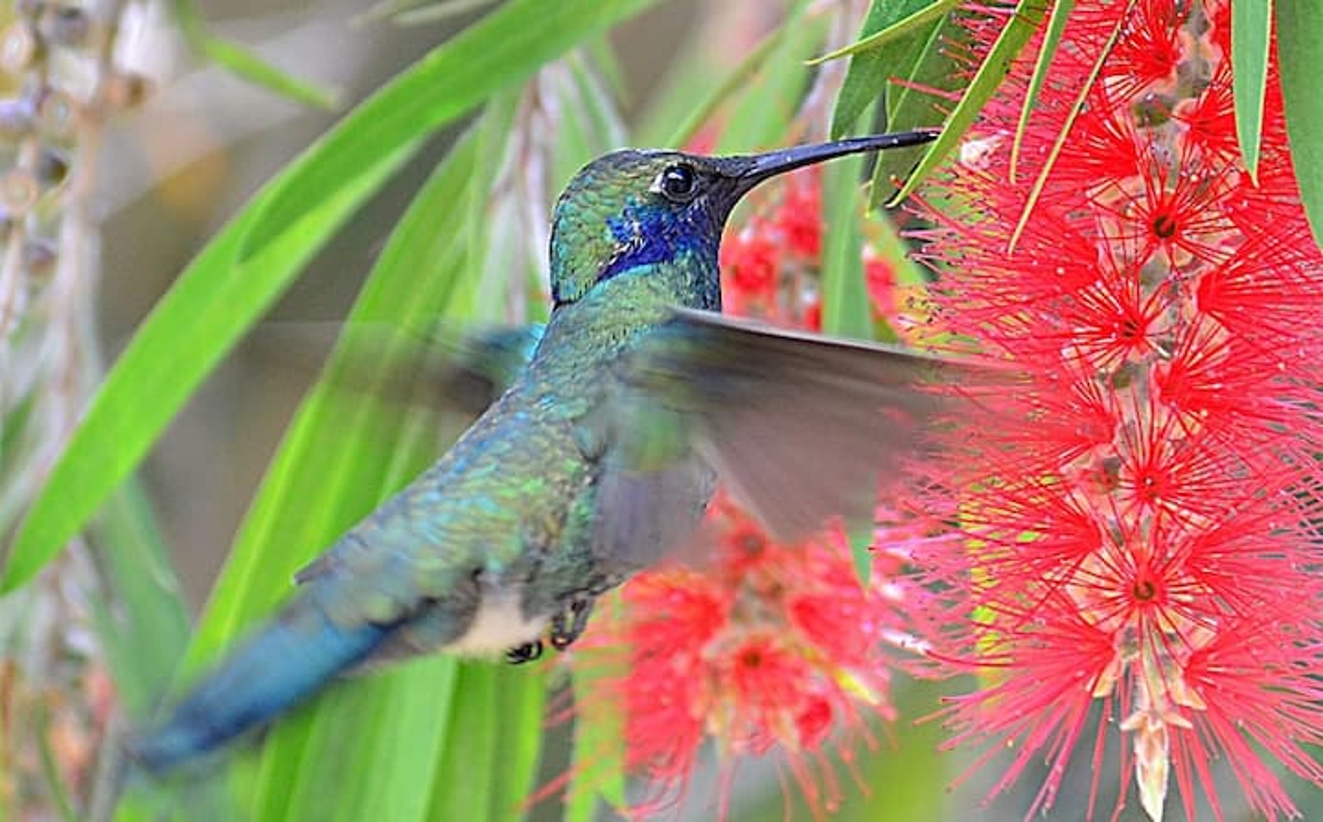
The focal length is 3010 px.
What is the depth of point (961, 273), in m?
0.351
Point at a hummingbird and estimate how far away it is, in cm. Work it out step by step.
Position in the image: (593, 455)
Endpoints: (144, 764), (931, 138)
Span in pixels = sqrt((931 - 144)**2 + (764 - 138)**2) = 1006 px
Real span ~ 12.5 cm
Distance = focal length * real span / span in pixels = 3010 * 12.5 / 1006 = 37.4 cm
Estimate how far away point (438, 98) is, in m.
0.437
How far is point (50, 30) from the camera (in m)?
0.468
